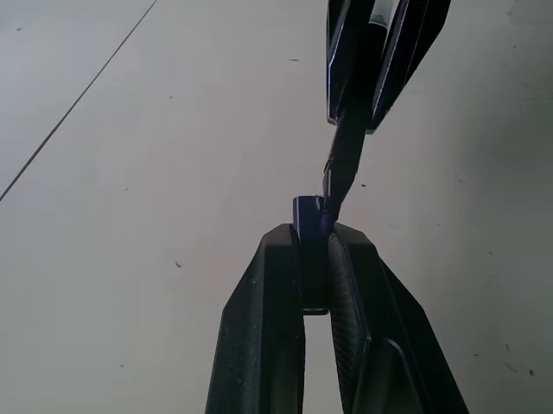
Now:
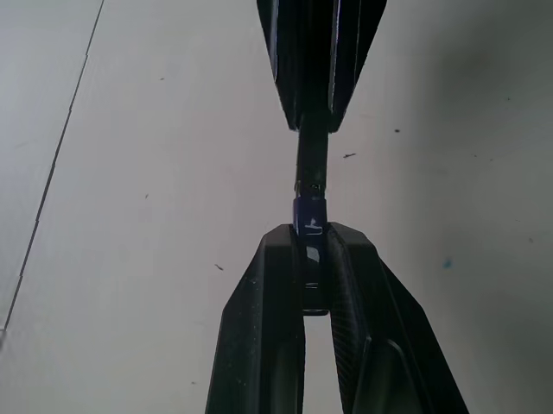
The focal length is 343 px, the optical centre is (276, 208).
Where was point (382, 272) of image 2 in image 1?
on the gripper
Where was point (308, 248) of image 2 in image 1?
moved
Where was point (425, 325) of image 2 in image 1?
on the gripper
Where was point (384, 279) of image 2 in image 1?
on the gripper
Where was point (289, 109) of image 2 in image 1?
moved
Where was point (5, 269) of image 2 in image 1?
out of view
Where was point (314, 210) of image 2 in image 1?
moved
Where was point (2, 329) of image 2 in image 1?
out of view
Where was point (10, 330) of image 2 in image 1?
out of view
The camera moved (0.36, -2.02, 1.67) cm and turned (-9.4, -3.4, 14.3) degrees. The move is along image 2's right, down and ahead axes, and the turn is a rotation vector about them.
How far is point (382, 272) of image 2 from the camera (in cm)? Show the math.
In image 1: it moves with the camera, so can't triangulate
Estimated depth ≈ 7.1 cm
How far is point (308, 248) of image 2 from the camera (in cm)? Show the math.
In image 1: it moved, so can't triangulate
Estimated depth ≈ 9.3 cm
